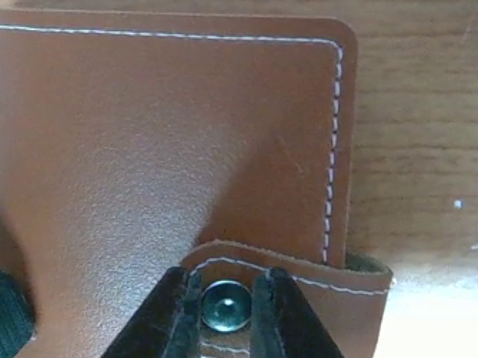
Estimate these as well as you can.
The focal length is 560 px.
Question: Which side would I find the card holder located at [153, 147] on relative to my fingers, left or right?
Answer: Left, I think.

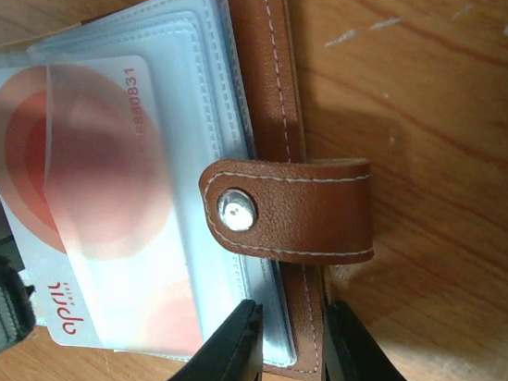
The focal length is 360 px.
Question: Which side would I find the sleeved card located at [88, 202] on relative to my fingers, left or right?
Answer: Left, I think.

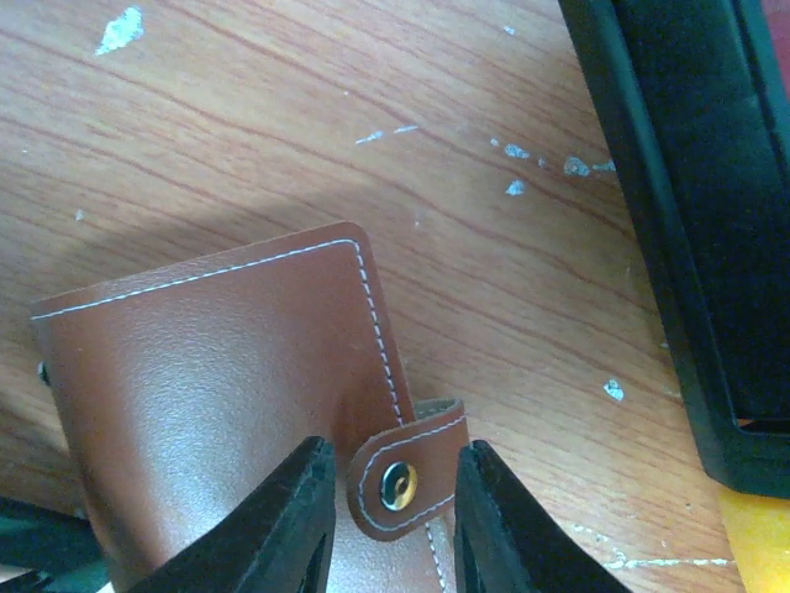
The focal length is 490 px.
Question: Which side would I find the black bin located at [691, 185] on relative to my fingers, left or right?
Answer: Right, I think.

